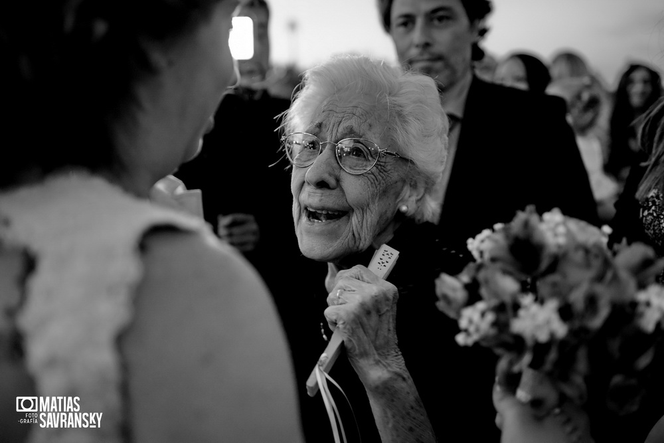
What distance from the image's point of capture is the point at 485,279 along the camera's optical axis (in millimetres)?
1110

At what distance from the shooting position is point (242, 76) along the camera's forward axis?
3891mm

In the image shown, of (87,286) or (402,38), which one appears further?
(402,38)

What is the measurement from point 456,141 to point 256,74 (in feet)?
5.37

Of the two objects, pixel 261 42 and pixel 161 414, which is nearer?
pixel 161 414

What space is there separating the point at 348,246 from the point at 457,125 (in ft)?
4.42

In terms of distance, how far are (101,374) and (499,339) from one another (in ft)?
2.27

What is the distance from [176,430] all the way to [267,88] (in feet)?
10.7

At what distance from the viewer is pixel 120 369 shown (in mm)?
717

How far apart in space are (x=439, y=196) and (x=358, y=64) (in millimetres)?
980

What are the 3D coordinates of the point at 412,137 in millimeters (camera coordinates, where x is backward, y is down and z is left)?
(-2156, -313, -302)

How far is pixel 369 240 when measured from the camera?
2.11 meters

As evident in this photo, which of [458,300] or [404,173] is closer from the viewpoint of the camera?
[458,300]

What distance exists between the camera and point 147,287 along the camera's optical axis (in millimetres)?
736

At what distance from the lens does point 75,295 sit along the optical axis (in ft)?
2.34

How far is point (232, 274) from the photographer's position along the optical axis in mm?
775

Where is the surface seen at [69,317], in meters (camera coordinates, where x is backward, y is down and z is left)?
(-0.71, 0.12, 0.32)

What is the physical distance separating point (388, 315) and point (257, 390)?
3.61ft

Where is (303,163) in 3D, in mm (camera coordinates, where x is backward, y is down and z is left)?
(-2207, -224, 111)

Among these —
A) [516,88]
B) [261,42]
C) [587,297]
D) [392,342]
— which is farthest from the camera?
[261,42]

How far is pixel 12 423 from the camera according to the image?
0.77 metres

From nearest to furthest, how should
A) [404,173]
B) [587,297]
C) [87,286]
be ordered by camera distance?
1. [87,286]
2. [587,297]
3. [404,173]

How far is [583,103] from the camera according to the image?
19.0 feet
